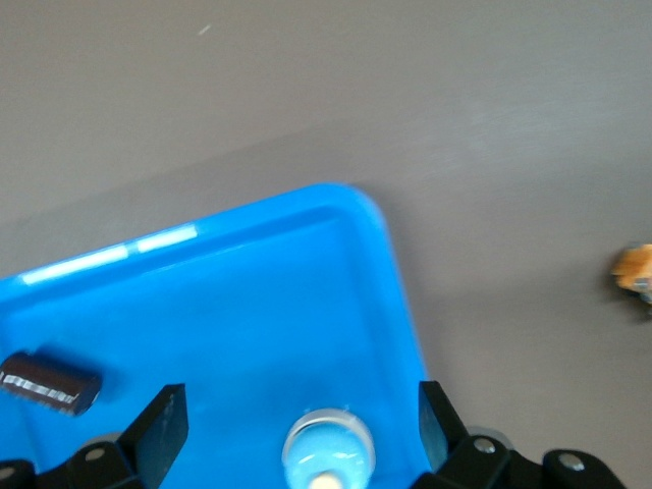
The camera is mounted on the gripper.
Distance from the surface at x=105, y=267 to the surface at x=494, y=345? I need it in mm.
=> I'd say 272 mm.
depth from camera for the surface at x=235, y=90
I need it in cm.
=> Roughly 27.5 cm.
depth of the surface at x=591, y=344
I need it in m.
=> It's roughly 0.270 m from the lens.
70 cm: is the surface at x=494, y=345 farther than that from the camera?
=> no
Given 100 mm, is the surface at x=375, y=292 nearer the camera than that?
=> no
